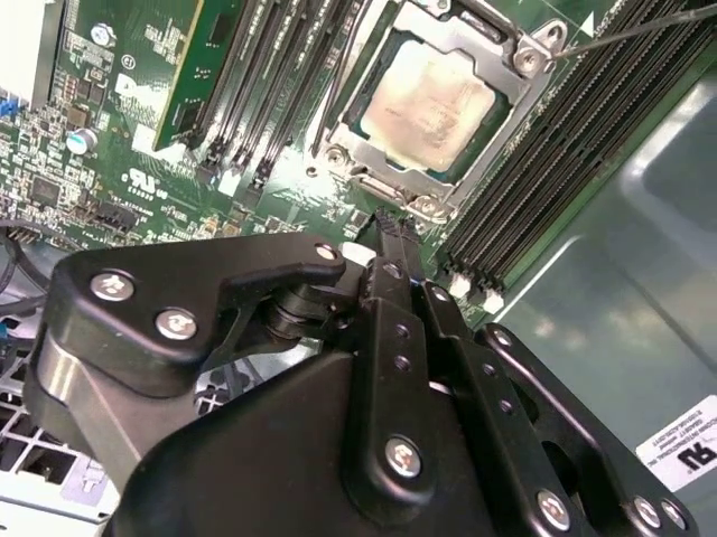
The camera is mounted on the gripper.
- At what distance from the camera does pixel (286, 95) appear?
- 0.176 meters
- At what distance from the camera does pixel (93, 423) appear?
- 0.066 meters
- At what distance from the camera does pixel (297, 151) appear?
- 0.190 meters
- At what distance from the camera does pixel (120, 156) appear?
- 0.191 meters
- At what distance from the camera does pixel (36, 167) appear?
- 0.193 meters
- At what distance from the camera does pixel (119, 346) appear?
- 0.064 meters
